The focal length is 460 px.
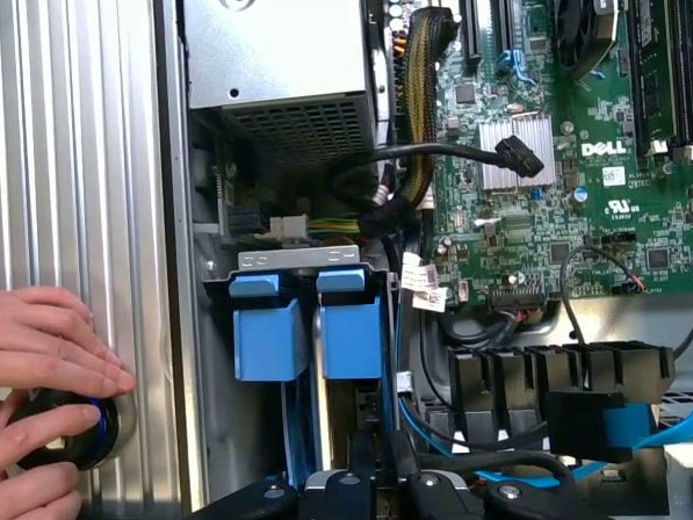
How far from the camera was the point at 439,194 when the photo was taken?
0.987 feet

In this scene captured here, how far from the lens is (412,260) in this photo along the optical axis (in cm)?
24.4

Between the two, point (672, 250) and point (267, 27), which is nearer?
point (267, 27)

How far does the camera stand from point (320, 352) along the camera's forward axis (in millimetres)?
168

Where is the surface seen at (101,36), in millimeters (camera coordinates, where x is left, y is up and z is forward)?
(191, 175, 357)

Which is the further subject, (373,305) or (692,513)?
(692,513)

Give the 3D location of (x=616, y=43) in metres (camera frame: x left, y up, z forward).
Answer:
(-0.173, 0.138, 0.293)

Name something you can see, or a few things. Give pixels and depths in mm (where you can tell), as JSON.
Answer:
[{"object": "finned silver heatsink", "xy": [496, 132]}, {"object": "ribbed grey panel", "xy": [69, 141], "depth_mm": 357}, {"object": "metal drive cage", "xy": [289, 259], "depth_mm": 167}, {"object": "disk", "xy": [352, 338], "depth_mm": 165}]

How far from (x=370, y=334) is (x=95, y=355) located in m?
0.24

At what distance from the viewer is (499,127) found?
292 millimetres

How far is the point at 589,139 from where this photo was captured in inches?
11.54

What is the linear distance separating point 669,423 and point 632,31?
23.5cm

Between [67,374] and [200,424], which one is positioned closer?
[200,424]

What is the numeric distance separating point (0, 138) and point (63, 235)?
95mm

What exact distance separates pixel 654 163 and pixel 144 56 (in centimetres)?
36.9

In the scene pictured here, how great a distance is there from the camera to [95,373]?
0.998ft

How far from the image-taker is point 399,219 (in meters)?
0.24

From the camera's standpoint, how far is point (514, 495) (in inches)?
3.89
